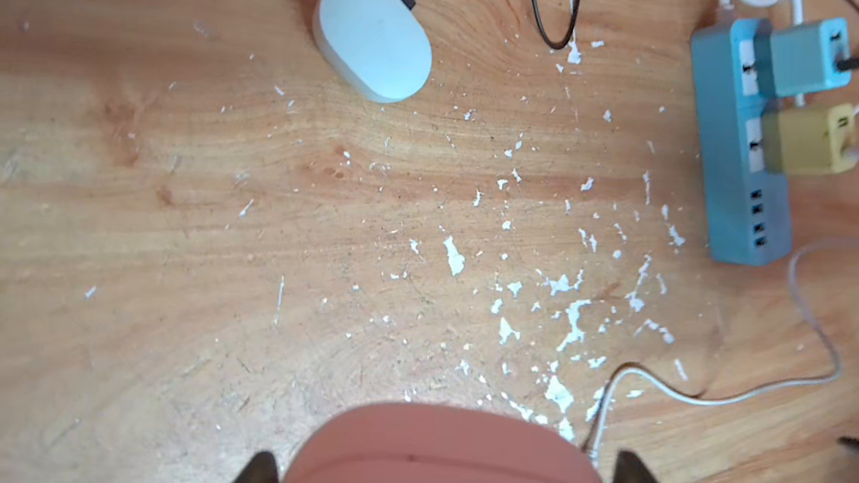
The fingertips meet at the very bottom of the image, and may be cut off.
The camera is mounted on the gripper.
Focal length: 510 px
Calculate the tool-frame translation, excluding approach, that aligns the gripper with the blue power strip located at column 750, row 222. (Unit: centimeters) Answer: 20.9 cm right and 8.7 cm down.
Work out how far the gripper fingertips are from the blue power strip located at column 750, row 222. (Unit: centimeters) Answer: 33.0 cm.
